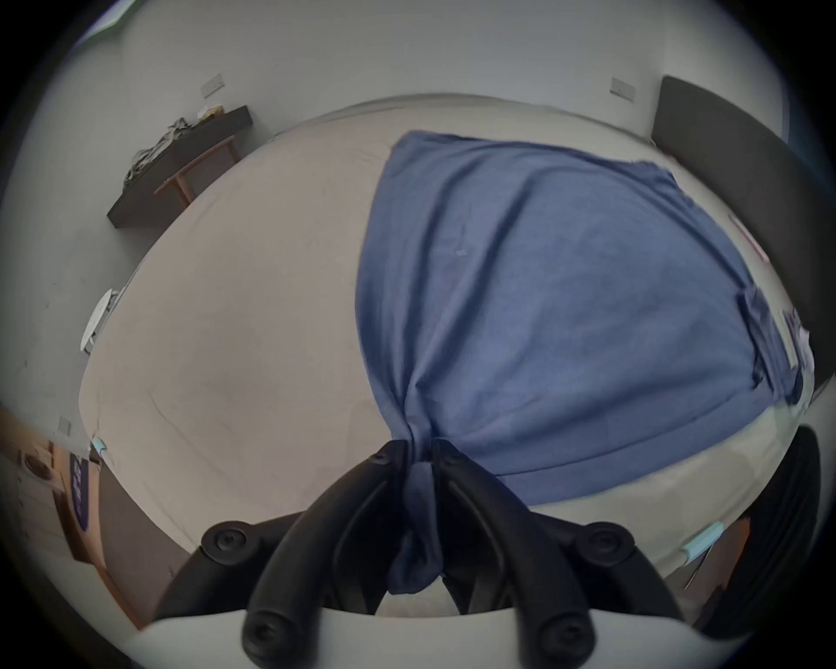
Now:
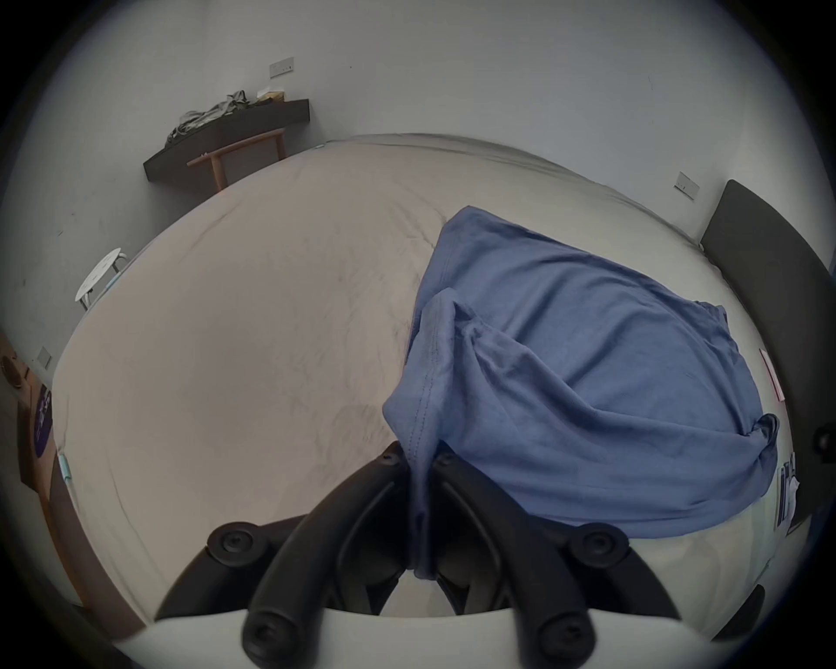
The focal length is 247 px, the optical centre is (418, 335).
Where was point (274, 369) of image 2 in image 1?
[290, 241]
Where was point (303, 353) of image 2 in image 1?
[310, 226]
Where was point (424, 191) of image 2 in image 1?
[373, 136]
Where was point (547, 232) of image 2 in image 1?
[481, 136]
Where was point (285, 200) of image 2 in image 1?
[260, 175]
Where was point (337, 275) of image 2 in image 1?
[322, 189]
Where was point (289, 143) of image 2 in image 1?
[240, 147]
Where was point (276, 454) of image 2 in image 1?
[300, 276]
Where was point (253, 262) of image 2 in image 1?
[251, 209]
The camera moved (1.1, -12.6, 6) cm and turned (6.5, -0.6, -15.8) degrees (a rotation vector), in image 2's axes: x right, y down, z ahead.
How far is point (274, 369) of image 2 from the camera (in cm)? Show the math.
In image 1: (290, 241)
Lens distortion: too large to triangulate
Depth ≈ 16.7 cm
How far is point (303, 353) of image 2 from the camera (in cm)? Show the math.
In image 1: (310, 226)
Lens distortion: too large to triangulate
Depth ≈ 17.8 cm
